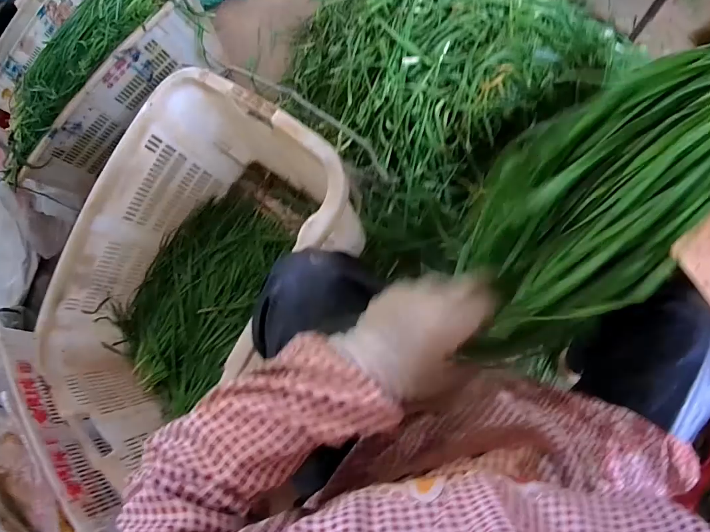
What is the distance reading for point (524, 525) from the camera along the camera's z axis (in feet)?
0.700

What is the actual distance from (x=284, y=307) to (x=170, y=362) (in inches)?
22.96

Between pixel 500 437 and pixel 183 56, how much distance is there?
3.483 feet

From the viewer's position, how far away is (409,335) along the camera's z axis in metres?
0.306

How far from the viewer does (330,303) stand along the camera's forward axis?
0.413 meters

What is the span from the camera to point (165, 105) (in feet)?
2.319

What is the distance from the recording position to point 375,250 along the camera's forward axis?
822 millimetres

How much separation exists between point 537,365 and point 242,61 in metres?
1.105

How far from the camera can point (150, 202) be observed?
32.06 inches

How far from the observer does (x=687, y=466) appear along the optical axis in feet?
0.874

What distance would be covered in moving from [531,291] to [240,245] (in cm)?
75.8

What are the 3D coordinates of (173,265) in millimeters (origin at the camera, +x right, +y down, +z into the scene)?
(-428, -2, 887)

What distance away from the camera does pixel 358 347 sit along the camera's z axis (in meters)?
0.317

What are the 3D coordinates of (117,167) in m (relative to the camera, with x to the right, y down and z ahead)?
(-0.492, -0.190, 0.708)

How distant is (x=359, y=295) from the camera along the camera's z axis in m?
0.421

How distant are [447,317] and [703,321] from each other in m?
0.279

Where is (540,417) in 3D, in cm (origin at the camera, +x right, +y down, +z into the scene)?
(18.6, 16.2, 37.6)

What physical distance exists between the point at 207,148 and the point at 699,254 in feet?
3.079
